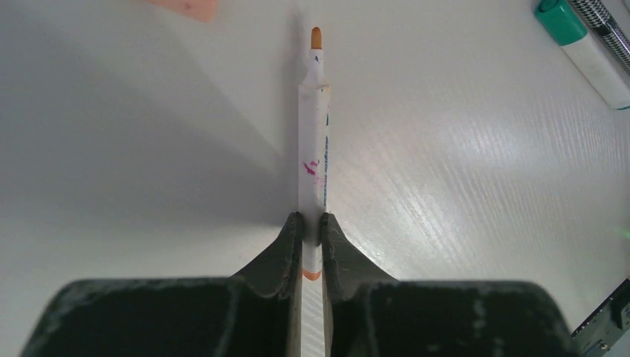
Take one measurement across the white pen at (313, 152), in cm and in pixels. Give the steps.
Actual size ~ 11.3 cm
Edges: (312, 280), (314, 27)
Apparent size = sqrt((314 - 312)**2 + (280 - 27)**2) = 253 px
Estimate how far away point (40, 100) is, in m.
0.095
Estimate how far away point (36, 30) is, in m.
0.089
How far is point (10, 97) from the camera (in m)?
0.092
